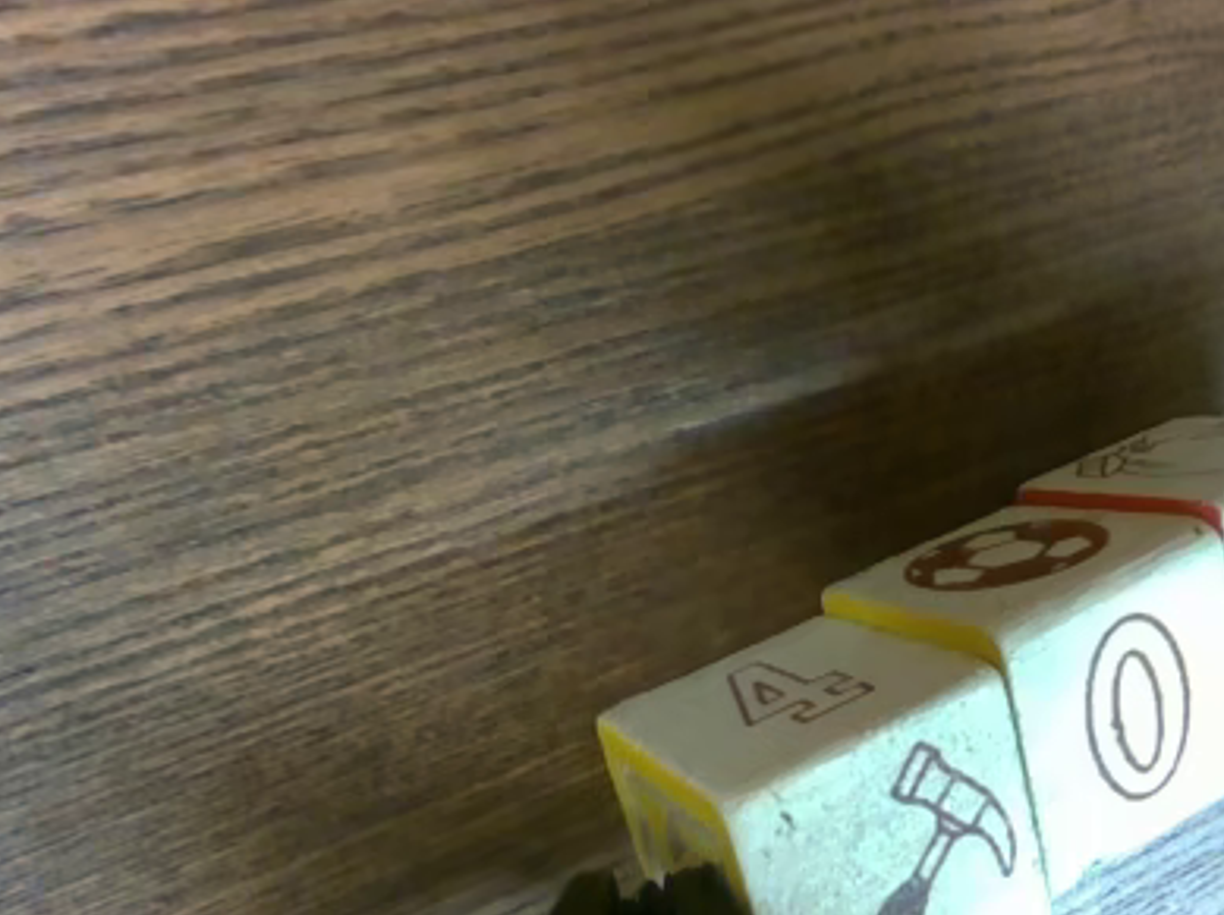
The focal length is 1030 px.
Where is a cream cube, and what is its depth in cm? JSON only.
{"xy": [1077, 595], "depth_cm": 9.5}
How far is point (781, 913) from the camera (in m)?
0.083
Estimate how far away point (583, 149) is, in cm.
10.2
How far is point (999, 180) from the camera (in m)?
0.123
